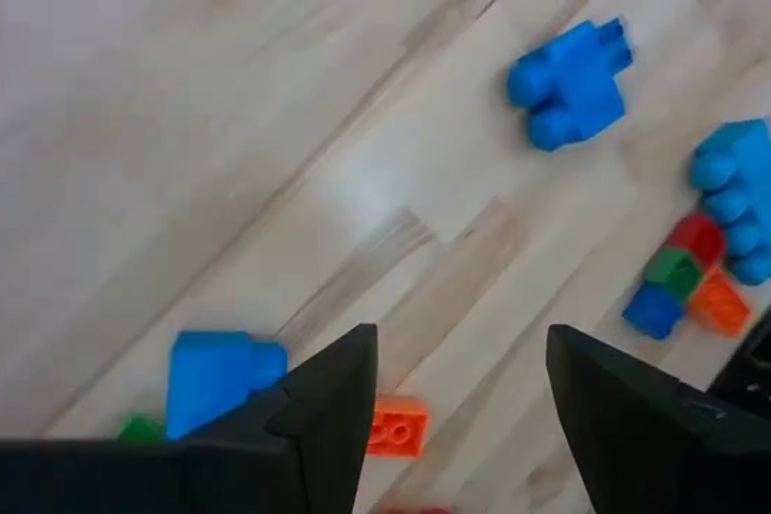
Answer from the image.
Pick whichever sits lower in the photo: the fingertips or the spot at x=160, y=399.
The spot at x=160, y=399 is lower in the photo.
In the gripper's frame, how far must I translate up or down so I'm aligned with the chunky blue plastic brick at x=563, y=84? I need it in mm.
You'd move 61 mm up.
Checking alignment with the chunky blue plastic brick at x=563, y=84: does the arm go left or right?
right
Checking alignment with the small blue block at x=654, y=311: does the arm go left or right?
right
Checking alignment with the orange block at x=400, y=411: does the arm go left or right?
left
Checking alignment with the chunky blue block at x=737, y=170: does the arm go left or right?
right
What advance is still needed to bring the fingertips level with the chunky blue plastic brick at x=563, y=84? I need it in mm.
It's 202 mm.
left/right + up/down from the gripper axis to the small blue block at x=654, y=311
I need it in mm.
Move 164 mm right and 99 mm down.
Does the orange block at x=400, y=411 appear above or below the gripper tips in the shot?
The orange block at x=400, y=411 appears below the gripper tips in the shot.
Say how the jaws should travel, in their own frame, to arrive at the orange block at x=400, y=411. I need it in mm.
Shift 24 mm left, 129 mm down and 139 mm forward.
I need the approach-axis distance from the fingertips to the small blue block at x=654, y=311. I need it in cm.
About 22 cm, forward only.
